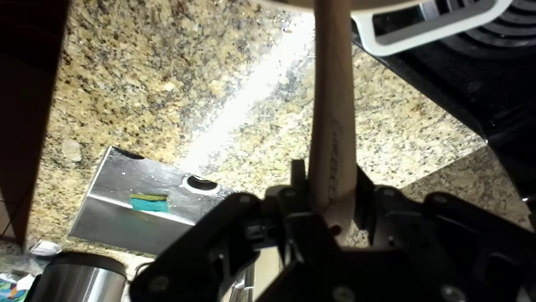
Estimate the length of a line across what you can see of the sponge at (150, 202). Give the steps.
Physical size: about 11.9 cm
Opposite edges: (130, 201), (168, 203)
Apparent size = sqrt((168 - 130)^2 + (203 - 201)^2) = 38 px
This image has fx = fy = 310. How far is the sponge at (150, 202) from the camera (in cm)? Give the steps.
Distance = focal length * physical size / apparent size = 310 * 11.9 / 38 = 97.1 cm
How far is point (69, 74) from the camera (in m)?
0.411
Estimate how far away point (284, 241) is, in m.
0.111
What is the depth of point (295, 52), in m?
0.380
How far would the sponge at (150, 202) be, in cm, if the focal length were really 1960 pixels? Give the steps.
Distance = focal length * physical size / apparent size = 1960 * 11.9 / 38 = 613.8 cm
